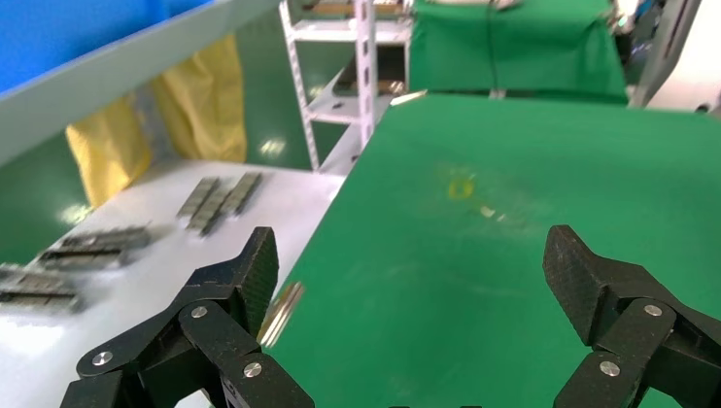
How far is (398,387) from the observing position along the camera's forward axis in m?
0.348

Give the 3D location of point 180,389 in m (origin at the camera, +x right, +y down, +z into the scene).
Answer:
(-0.044, 0.045, 0.104)

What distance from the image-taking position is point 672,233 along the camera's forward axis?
0.473 m

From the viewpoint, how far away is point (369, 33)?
0.637 meters

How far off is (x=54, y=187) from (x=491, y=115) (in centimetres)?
253.1

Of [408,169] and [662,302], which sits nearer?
[662,302]

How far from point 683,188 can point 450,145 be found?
31.8 centimetres

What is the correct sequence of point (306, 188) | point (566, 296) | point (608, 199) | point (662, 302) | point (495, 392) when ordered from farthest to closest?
point (306, 188), point (608, 199), point (495, 392), point (566, 296), point (662, 302)

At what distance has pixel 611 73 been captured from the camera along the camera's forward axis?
1.158 m

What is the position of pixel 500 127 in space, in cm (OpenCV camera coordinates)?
(23.1, -12.5, 68.6)

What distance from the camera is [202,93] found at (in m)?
0.826

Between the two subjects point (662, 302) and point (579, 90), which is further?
point (579, 90)

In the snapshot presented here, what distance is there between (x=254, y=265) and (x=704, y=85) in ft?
6.624

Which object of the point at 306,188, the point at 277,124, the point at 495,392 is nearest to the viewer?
the point at 495,392

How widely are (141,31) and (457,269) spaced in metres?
0.349

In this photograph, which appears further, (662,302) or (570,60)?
(570,60)

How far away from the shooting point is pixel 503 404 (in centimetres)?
32.9

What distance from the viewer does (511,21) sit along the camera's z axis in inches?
46.97

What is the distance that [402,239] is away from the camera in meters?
0.491

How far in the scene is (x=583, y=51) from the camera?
119.0 cm

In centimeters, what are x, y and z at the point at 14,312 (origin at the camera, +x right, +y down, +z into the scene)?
(-47.0, 14.8, 59.0)

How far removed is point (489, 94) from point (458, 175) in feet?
2.795

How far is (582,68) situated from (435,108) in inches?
28.60
